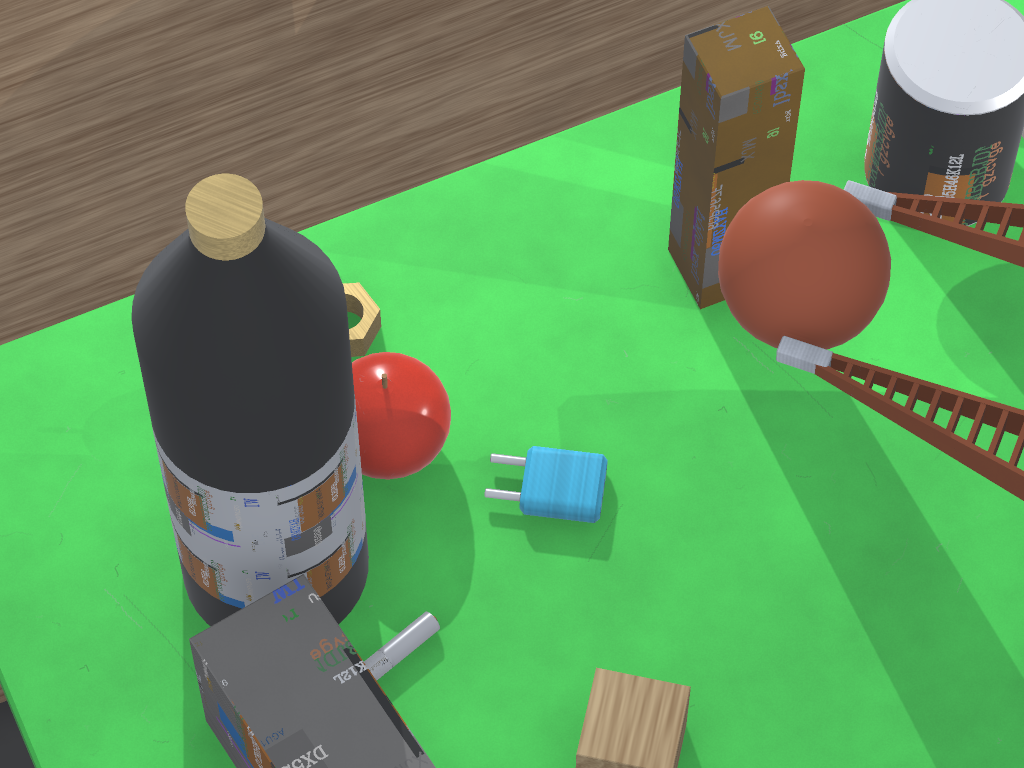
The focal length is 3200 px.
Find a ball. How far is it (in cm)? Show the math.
Pixel: (804, 265)
Endpoints: (719, 261), (890, 267)
Apparent span = √((890 - 719)² + (267 - 261)²) = 171 px
Real span ≈ 6.5 cm
Depth = focal length × real span / apparent span = 3200 × 6.5 / 171 = 121.6 cm
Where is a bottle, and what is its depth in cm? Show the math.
Pixel: (252, 406)
Endpoints: (149, 410), (353, 392)
Apparent span = √((353 - 149)² + (410 - 392)²) = 205 px
Real span ≈ 8.5 cm
Depth = focal length × real span / apparent span = 3200 × 8.5 / 205 = 132.7 cm
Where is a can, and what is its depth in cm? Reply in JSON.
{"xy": [948, 101], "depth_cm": 150.8}
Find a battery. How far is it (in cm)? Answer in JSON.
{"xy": [402, 645], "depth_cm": 147.8}
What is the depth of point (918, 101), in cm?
151.3
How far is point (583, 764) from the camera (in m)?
1.423
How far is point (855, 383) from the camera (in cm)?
120.7
